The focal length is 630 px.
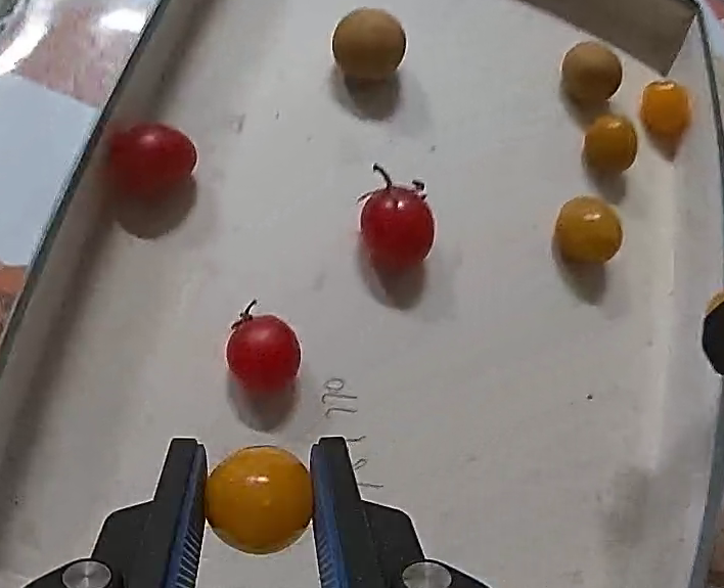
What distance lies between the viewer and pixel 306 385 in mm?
181

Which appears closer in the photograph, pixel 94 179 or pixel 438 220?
pixel 94 179

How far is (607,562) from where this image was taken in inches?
7.49

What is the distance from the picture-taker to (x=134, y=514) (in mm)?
95

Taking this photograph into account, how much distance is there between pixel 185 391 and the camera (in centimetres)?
17.2

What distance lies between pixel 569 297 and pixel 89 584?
0.181 metres

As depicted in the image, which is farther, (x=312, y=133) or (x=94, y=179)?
(x=312, y=133)

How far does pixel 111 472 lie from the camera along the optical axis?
6.33 inches

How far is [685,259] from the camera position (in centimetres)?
22.6

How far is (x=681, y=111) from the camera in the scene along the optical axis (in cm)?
23.9

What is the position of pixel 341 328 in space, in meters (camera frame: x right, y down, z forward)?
(-0.006, 0.010, 0.188)

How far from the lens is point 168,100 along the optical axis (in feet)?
0.653

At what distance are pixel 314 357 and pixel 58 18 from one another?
160mm

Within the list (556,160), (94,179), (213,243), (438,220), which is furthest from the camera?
(556,160)

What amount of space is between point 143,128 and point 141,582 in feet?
0.453

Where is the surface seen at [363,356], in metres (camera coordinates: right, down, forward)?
(0.001, 0.018, 0.187)
